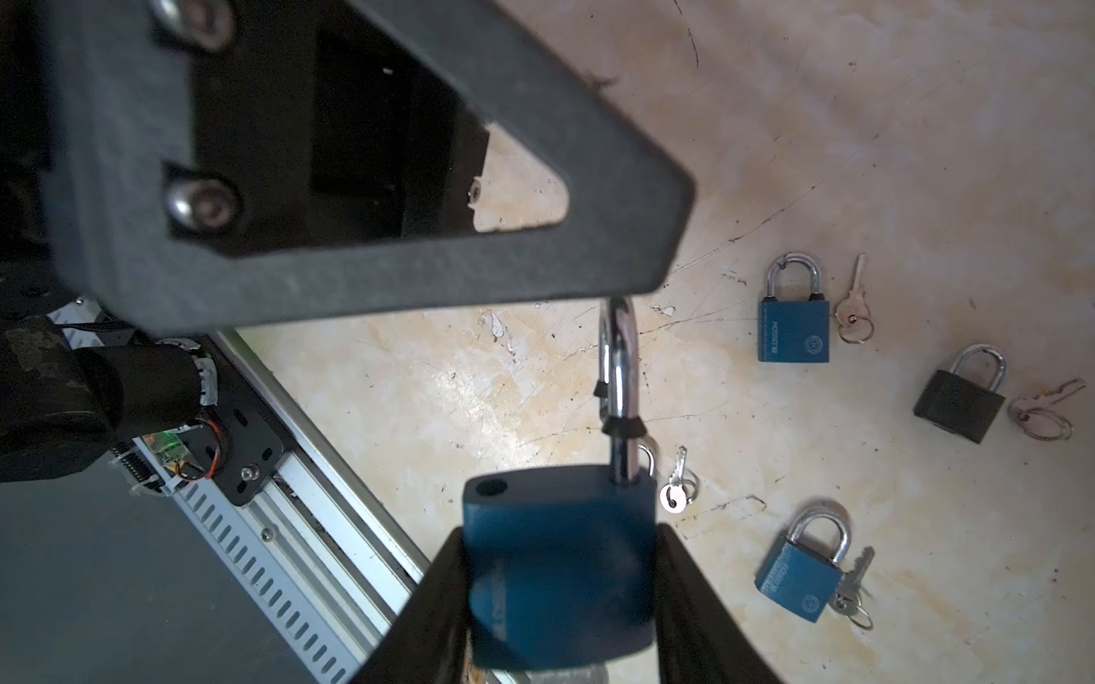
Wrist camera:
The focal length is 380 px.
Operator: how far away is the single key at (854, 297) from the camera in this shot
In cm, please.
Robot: Roughly 23.0 cm from the viewpoint.
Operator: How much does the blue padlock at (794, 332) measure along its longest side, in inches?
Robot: Approximately 2.5 in.
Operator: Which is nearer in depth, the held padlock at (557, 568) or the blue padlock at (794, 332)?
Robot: The closer one is the held padlock.
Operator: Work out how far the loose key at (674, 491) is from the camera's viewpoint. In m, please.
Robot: Roughly 0.252 m from the viewpoint.
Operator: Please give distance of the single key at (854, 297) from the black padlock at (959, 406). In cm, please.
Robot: Approximately 7.7 cm.
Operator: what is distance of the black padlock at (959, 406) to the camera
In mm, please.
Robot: Depth: 215 mm.
